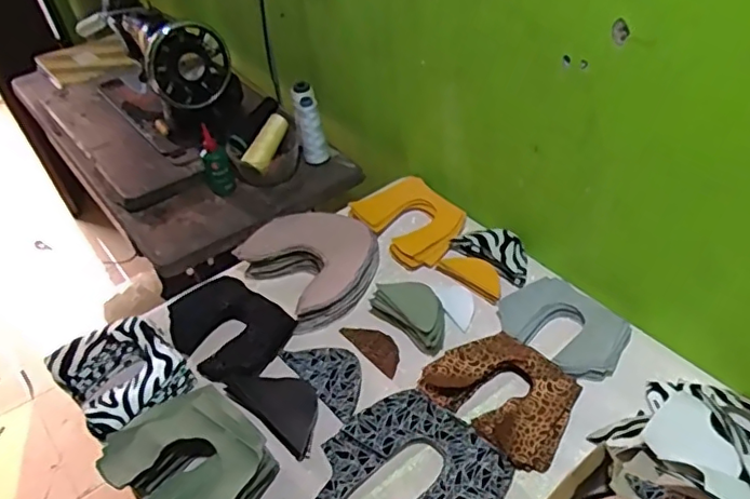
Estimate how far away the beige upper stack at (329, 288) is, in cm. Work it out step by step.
Edge pixels: (268, 222), (350, 310)
Real size ≈ 17.2 cm
Size in the image = √((350 − 268)² + (310 − 222)²) = 120 px
Focal length ≈ 610 px
Distance from the camera = focal length × real size / size in the image = 610 × 17.2 / 120 = 87.4 cm
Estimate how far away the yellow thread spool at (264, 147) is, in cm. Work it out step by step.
Edge pixels: (285, 116), (249, 170)
Real size ≈ 11.2 cm
Size in the image = √((285 − 249)² + (170 − 116)²) = 65 px
Distance from the camera = focal length × real size / size in the image = 610 × 11.2 / 65 = 105.1 cm
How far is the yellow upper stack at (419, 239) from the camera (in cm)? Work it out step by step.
Edge pixels: (372, 192), (439, 260)
Real size ≈ 14.7 cm
Size in the image = √((439 − 372)² + (260 − 192)²) = 95 px
Distance from the camera = focal length × real size / size in the image = 610 × 14.7 / 95 = 94.4 cm
